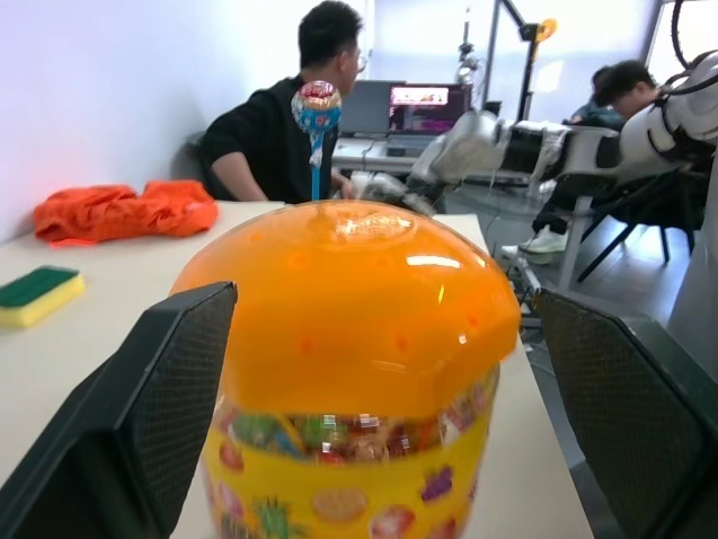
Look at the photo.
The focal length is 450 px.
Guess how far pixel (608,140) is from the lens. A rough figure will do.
Around 464 millimetres.
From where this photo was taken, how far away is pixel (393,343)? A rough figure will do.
The camera is 123 millimetres from pixel (393,343).
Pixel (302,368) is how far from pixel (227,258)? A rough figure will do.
They're about 52 millimetres apart.
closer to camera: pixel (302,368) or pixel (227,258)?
Pixel (302,368) is the nearer one.
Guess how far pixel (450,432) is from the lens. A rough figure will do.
About 142 millimetres.
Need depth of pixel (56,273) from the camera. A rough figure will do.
It's about 531 millimetres away.
